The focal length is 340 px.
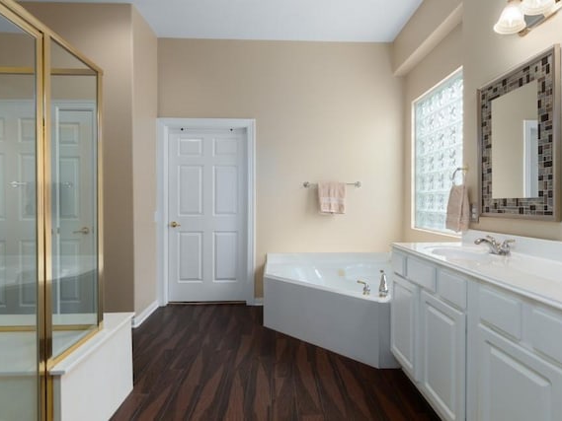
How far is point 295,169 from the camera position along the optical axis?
3733mm

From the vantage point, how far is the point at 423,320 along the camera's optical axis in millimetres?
1745

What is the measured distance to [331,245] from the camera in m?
3.76

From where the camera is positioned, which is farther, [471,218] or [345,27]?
[345,27]

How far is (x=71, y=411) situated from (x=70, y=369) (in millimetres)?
205

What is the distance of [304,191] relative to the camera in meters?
3.75

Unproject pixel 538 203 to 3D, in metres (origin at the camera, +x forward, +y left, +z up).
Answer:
(1.59, -1.23, 0.03)

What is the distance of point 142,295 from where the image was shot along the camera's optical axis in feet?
10.7

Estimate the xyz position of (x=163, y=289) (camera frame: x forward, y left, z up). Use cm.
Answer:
(371, 126, -85)

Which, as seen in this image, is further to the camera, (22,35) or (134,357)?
(134,357)

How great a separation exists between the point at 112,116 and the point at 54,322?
205 centimetres

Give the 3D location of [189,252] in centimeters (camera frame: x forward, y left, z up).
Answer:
(380, 101, -47)

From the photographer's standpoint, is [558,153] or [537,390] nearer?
[537,390]

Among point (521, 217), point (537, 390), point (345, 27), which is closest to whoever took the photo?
point (537, 390)

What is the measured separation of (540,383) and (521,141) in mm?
1239

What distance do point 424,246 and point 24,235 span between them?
202 centimetres

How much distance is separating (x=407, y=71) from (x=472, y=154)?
5.94ft

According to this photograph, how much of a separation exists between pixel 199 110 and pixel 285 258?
1852 mm

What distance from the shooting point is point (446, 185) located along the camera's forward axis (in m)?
2.91

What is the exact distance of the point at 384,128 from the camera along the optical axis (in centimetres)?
374

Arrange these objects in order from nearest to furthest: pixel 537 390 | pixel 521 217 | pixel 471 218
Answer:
pixel 537 390, pixel 521 217, pixel 471 218

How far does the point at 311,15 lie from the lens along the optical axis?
319 centimetres

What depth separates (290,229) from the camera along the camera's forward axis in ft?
12.3
